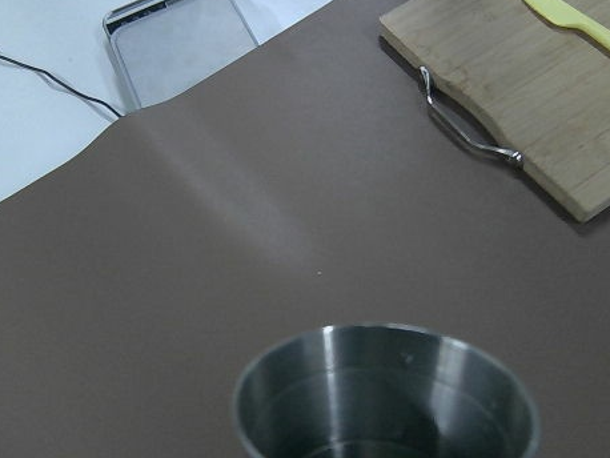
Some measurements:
checking depth order, the spot at pixel column 117, row 298 or the spot at pixel column 300, row 3 nearer the camera?
Answer:
the spot at pixel column 117, row 298
How far is the spot at pixel column 295, row 72 from me, looking through this camera (cm)? Round it. Write numbers in words.
Answer:
fifty-three centimetres
Distance of the spot at pixel column 171, row 250 from the lens (cm)? Round it. Write numbers in words.
Answer:
forty-six centimetres
Find the distance between the spot at pixel column 481, row 341 and the camera. Report lengths in cm. Round it. Write numbers in words.
Answer:
forty centimetres
is the spot at pixel column 91, row 428 nearer to camera compared to the spot at pixel column 253, row 35
Answer:
yes
